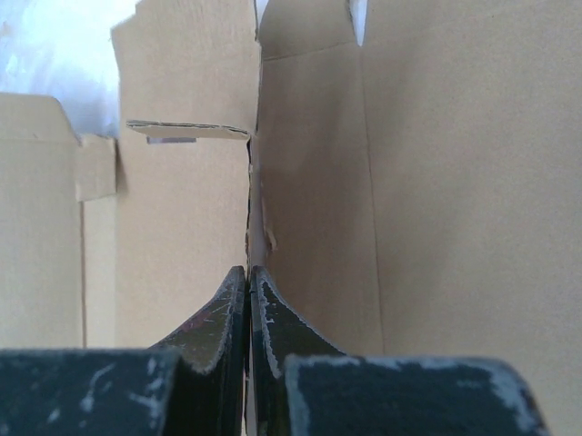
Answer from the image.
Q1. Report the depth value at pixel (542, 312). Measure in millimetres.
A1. 180

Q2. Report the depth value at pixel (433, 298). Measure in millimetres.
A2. 195

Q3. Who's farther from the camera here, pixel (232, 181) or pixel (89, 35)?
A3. pixel (89, 35)

